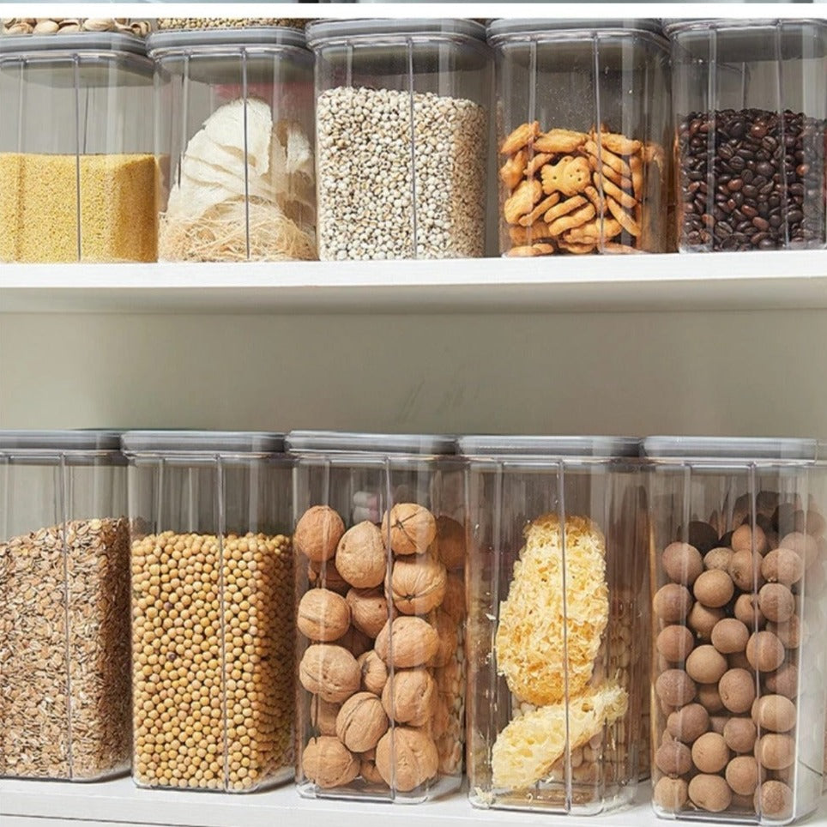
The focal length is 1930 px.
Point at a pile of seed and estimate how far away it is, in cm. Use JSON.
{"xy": [212, 660], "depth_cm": 111.2}
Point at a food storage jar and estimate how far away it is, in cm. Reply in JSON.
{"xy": [554, 621], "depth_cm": 106.6}
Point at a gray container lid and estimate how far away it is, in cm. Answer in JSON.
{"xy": [390, 29], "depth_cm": 109.6}
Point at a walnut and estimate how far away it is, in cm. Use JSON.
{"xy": [406, 758], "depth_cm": 108.0}
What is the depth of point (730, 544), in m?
1.050
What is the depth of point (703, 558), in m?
1.054
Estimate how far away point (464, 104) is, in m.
1.108
